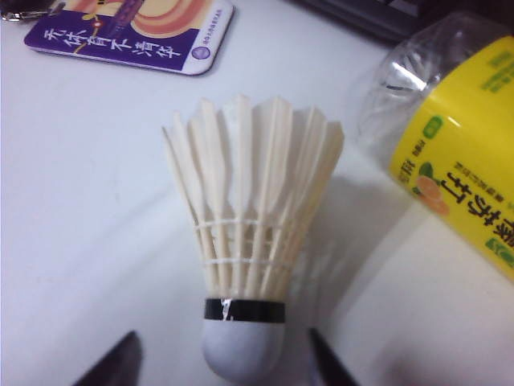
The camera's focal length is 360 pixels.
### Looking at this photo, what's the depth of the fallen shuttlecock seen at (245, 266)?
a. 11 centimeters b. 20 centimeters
a. 11 centimeters

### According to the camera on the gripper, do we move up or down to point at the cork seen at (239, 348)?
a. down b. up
a. down

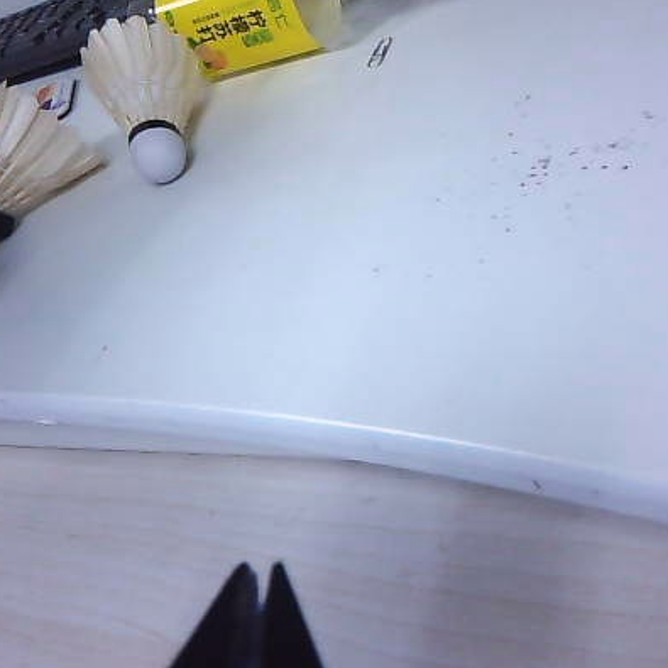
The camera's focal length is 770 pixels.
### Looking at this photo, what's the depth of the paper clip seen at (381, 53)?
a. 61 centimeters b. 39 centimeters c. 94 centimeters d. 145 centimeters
b. 39 centimeters

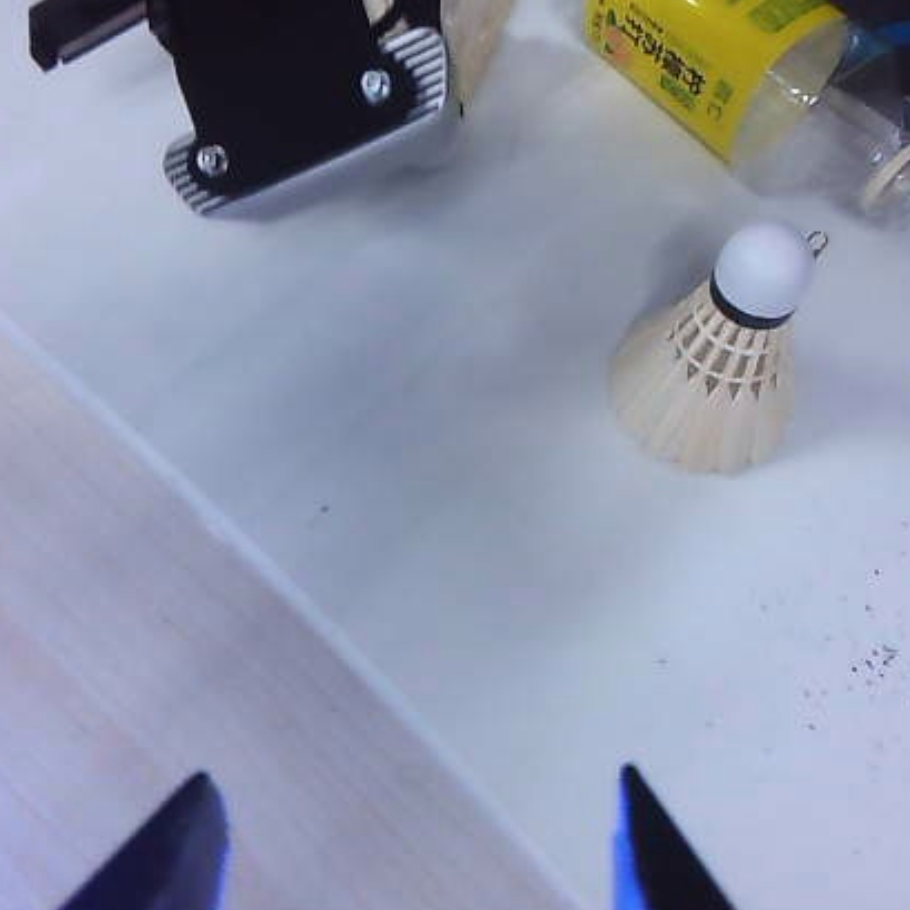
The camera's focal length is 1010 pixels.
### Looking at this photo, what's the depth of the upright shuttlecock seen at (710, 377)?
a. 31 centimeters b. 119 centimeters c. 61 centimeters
a. 31 centimeters

